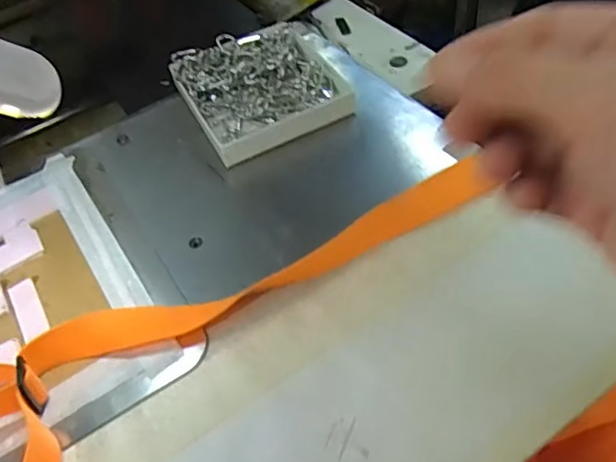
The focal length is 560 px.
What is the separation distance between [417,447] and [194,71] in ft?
1.186

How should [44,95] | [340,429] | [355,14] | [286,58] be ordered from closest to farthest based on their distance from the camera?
[44,95] < [340,429] < [286,58] < [355,14]

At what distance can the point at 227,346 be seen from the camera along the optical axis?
343 mm

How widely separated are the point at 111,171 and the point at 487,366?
12.86 inches

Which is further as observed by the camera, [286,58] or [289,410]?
[286,58]

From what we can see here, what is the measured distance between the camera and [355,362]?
325mm

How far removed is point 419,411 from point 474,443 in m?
0.031

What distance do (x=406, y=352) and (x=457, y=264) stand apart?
0.205 ft

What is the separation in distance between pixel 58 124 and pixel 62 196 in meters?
0.154

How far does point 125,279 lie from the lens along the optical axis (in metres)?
0.379

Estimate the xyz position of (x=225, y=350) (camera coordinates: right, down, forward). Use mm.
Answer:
(-50, 73, 341)

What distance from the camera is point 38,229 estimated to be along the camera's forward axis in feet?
1.376

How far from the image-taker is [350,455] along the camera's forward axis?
291mm

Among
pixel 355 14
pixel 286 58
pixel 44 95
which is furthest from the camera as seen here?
pixel 355 14

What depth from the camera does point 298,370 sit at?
1.072 feet

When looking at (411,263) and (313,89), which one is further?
(313,89)

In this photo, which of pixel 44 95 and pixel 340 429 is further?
pixel 340 429

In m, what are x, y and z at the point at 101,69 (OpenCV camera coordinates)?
(-0.217, -0.170, 0.592)

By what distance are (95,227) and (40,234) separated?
0.043 meters

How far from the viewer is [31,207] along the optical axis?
1.429ft

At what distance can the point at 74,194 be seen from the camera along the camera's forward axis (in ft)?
1.440

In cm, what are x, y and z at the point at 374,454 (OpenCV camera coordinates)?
(3.4, 11.5, 29.1)

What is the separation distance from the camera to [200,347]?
343 millimetres
